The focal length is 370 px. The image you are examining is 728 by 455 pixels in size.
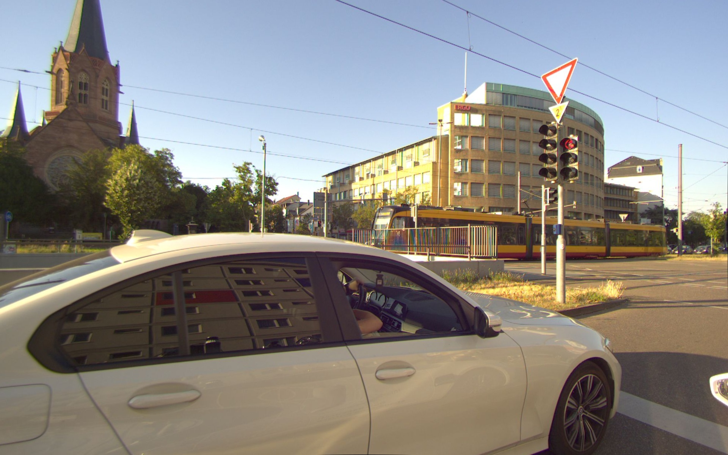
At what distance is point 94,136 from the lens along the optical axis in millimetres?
73541

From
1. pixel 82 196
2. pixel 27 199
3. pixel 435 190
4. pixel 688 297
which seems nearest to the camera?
pixel 688 297

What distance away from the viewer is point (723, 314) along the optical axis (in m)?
7.01

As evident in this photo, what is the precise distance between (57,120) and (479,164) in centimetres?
7777

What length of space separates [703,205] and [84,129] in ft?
322

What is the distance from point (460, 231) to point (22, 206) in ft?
199

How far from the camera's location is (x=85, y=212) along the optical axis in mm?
54305

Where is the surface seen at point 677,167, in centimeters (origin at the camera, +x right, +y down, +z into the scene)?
(3163, -616, 3807)

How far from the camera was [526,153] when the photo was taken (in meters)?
60.6

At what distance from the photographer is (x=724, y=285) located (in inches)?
434

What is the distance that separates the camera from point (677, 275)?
13.8 metres

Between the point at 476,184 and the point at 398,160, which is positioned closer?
the point at 476,184

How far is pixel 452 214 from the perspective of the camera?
2434 cm

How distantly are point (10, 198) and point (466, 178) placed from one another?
63.1 meters

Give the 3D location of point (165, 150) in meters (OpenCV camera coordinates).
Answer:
(-31.07, -11.83, 57.73)

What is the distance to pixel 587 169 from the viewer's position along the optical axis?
69082mm

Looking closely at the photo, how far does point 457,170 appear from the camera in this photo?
2276 inches

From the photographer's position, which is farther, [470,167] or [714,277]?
[470,167]

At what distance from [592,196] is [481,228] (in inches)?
2812

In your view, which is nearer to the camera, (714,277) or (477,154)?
(714,277)

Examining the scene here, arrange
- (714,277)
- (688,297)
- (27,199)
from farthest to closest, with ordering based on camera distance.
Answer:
(27,199), (714,277), (688,297)

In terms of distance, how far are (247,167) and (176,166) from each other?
40.9 ft

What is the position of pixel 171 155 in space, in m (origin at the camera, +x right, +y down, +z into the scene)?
(-30.70, -11.33, 58.66)
